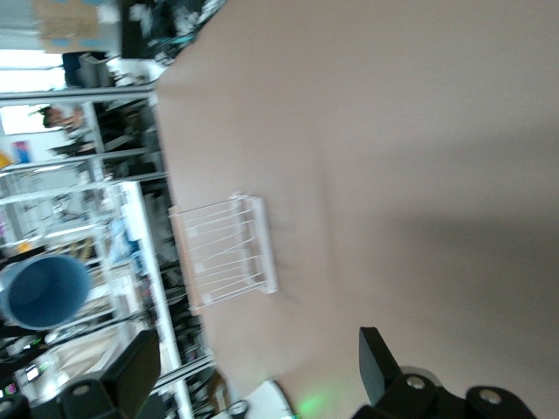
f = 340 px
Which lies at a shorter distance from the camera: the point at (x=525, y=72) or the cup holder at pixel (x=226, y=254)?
The point at (x=525, y=72)
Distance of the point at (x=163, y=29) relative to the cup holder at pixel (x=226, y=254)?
0.660 m
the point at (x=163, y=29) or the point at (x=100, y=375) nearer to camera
The point at (x=100, y=375)
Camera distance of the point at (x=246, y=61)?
0.675 m
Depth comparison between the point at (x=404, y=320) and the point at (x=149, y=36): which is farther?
The point at (x=149, y=36)
